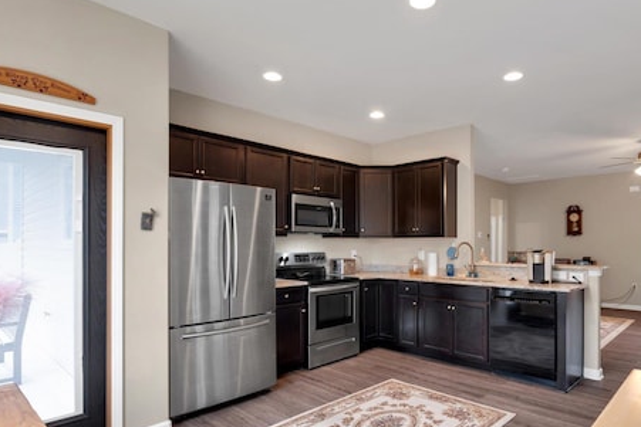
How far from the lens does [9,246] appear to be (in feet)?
8.16

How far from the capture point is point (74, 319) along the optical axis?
8.70 ft

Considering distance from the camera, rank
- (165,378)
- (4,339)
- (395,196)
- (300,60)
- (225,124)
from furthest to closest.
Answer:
(395,196), (225,124), (300,60), (165,378), (4,339)

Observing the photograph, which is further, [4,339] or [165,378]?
[165,378]

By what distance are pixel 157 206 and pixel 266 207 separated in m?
1.01

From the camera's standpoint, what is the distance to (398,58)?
3307 millimetres

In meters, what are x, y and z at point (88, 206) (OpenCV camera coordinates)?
(-1.47, -0.03, 2.72)

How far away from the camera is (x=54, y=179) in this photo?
2.67 m

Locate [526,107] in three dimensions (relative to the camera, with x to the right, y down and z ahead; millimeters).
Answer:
(2273, -1162, 4261)

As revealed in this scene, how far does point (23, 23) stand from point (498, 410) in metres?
4.15

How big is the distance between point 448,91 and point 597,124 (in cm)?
234

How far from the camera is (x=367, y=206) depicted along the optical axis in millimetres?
5459

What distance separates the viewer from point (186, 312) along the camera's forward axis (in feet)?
10.2

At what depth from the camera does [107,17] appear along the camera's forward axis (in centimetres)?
281

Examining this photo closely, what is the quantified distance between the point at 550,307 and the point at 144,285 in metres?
3.49

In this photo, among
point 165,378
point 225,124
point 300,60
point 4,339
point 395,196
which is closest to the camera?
point 4,339

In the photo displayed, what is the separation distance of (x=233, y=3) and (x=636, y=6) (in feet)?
8.35

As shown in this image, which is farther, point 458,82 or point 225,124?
point 225,124

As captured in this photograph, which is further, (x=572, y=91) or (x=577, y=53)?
(x=572, y=91)

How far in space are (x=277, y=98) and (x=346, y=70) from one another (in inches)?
38.7

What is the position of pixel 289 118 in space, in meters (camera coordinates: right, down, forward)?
(-0.35, -1.14, 4.97)

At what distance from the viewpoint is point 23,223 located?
100 inches

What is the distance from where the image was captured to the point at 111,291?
270 cm
